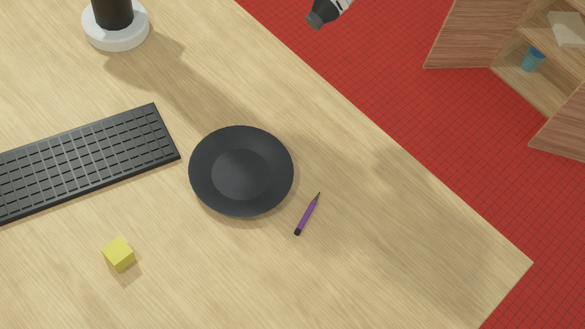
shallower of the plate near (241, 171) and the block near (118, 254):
the block
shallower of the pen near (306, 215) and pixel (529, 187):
the pen near (306, 215)
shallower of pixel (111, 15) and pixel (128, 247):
pixel (128, 247)
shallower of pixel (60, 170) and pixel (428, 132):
pixel (60, 170)
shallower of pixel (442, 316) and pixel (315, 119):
pixel (442, 316)
